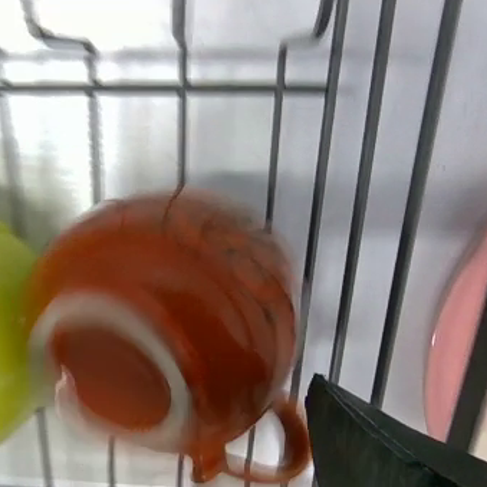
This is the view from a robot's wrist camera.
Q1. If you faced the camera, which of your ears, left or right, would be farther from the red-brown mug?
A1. left

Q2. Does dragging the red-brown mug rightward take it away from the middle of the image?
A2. no

